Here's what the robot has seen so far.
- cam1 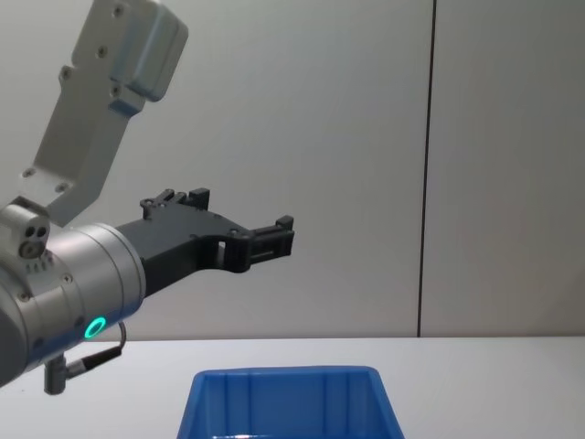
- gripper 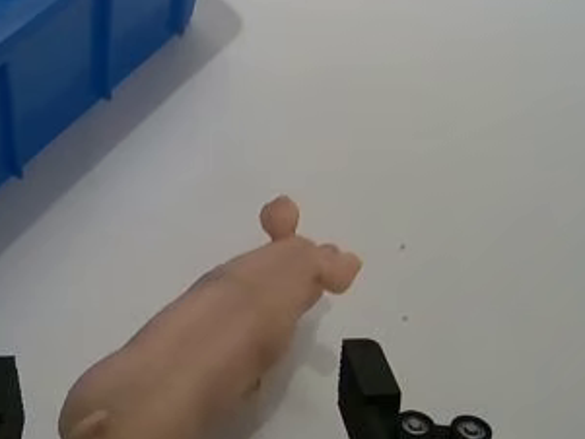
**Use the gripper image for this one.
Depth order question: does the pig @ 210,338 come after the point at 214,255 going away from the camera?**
No.

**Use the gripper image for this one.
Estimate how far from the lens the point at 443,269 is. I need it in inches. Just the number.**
10.5

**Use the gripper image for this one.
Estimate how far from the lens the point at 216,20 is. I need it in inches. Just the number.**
12.2

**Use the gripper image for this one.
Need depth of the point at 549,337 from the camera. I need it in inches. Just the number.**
10.2

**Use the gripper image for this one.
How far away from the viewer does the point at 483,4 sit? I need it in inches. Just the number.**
14.1

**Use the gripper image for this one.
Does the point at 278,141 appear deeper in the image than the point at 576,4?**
No.

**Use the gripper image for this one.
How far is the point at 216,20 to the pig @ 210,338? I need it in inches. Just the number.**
6.7

